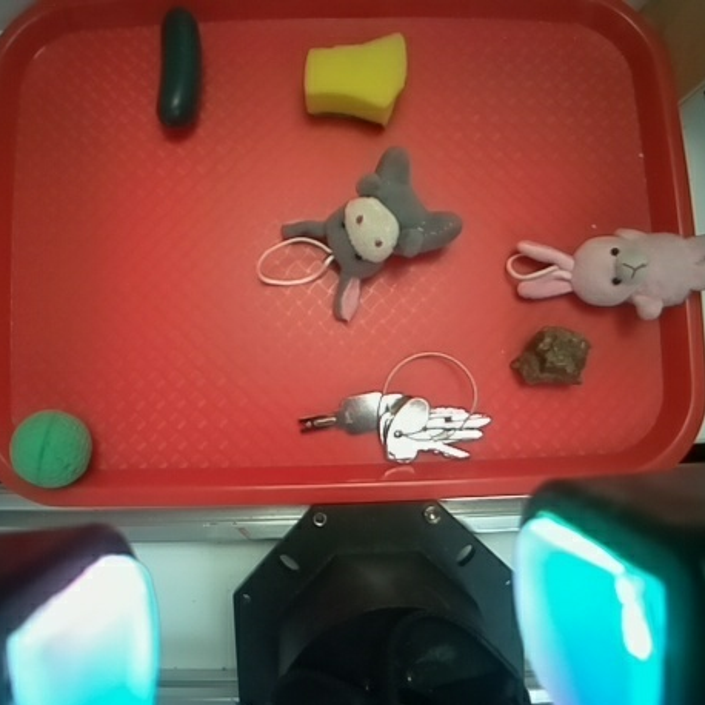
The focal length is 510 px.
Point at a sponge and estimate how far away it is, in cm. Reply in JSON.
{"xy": [351, 80], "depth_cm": 26.8}
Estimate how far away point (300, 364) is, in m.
0.286
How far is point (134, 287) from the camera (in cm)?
28.7
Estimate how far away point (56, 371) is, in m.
0.284
